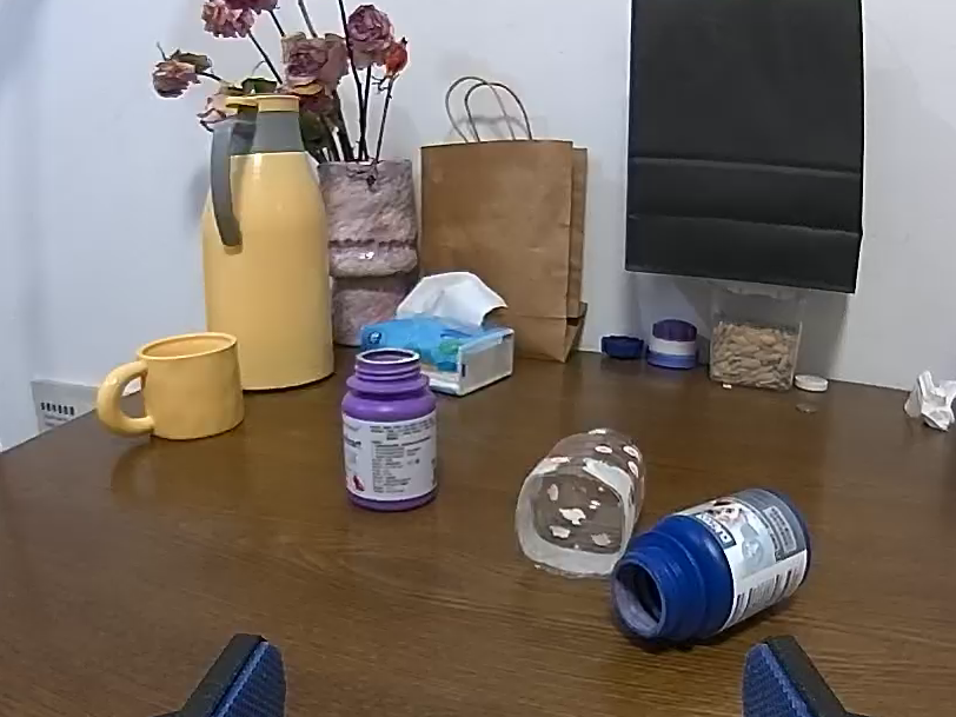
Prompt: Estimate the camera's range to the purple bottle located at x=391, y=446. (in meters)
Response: 0.455 meters

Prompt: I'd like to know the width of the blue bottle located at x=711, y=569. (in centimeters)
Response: 6.3 centimeters

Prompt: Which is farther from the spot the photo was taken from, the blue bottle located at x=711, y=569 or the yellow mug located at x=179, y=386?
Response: the yellow mug

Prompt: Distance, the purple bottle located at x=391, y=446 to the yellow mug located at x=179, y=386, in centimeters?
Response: 24.3 centimeters

